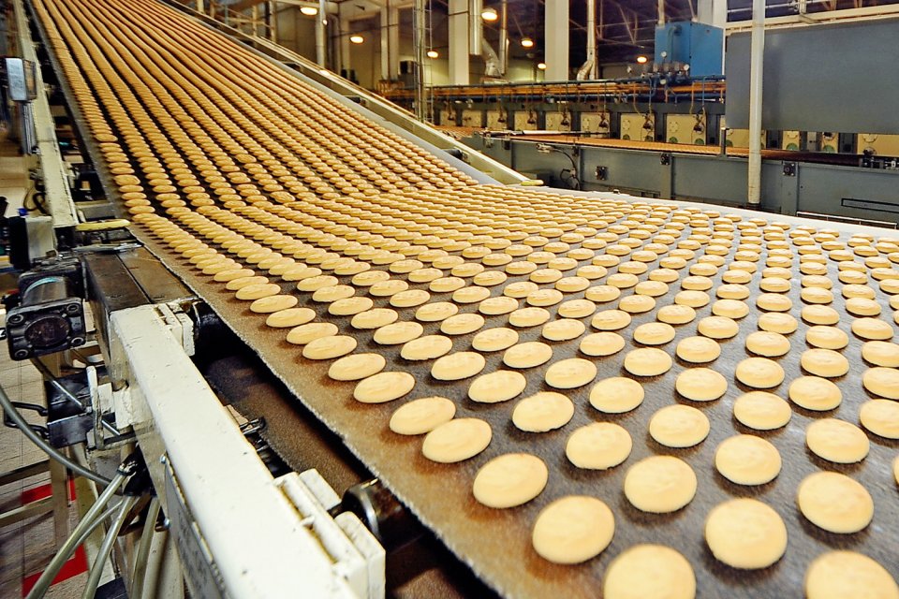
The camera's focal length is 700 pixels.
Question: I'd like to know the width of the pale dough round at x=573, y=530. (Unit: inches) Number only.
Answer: 2.3

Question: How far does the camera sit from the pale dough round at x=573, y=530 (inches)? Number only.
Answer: 18.6

